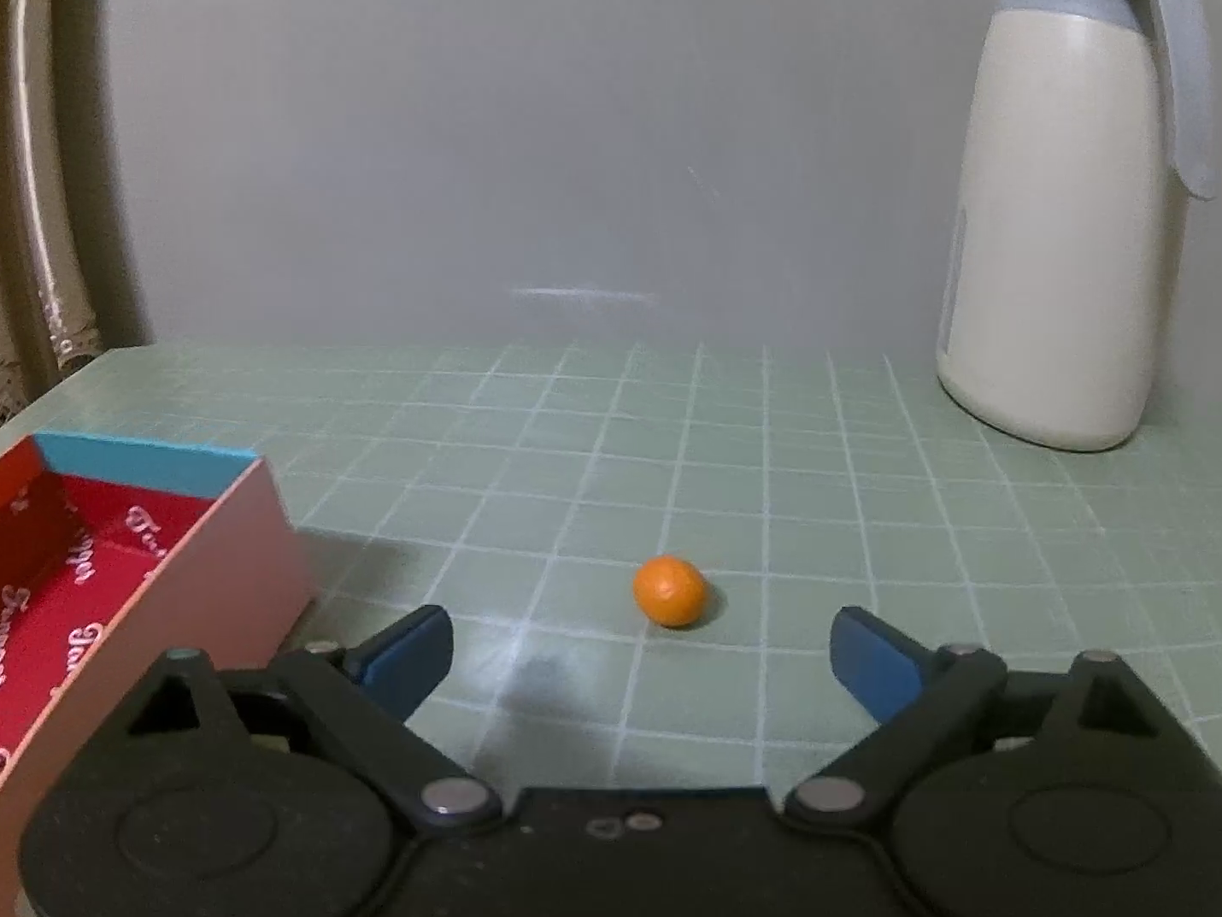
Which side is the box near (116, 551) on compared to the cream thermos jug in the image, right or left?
left
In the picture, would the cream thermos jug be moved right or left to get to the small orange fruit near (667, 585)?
left
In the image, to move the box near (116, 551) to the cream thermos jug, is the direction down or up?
up
